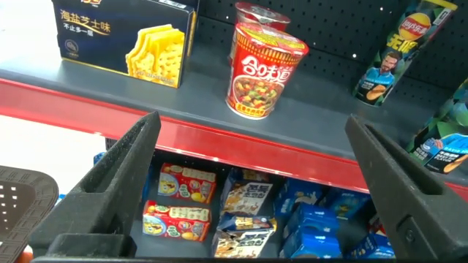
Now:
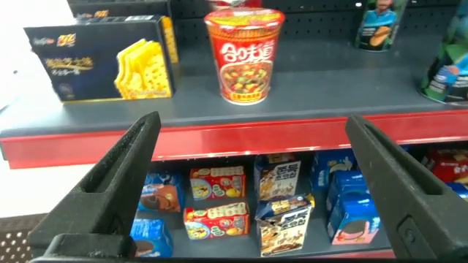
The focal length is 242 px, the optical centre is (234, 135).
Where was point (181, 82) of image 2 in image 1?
[189, 77]
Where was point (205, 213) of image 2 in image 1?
[167, 211]
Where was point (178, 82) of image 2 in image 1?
[187, 75]
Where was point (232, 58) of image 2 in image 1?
[251, 71]
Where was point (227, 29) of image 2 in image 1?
[256, 43]
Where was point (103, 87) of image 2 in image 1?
[112, 57]
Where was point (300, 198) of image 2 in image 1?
[264, 220]
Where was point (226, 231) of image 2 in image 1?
[182, 234]
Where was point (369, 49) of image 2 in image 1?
[363, 100]
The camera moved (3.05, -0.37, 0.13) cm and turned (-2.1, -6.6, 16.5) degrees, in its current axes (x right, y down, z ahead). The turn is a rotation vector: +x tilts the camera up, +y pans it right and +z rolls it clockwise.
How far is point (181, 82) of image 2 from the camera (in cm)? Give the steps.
Match in image 1: (189, 77)
Lens distortion: small
Without the rotation = (189, 77) rotated by (2.1, 6.6, -16.5) degrees = (201, 80)
Disparity in x = 201 − 181 = 20 px
Pixels from centre = 201 − 234 = -33 px
Depth = (focal length × move right − pixels from centre × move ahead) / disparity = (242 × 3.05 − (-33) × 0.13) / 20 = (738.1 − (-4.29)) / 20 = 742.39 / 20 = 37.1 cm
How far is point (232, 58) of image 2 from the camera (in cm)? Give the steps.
Match in image 1: (251, 71)
Lens distortion: small
Without the rotation = (251, 71) rotated by (2.1, 6.6, -16.5) degrees = (259, 55)
Disparity in x = 259 − 232 = 27 px
Pixels from centre = 259 − 234 = 25 px
Depth = (focal length × move right − pixels from centre × move ahead) / disparity = (242 × 3.05 − 25 × 0.13) / 27 = (738.1 − 3.25) / 27 = 734.85 / 27 = 27.2 cm
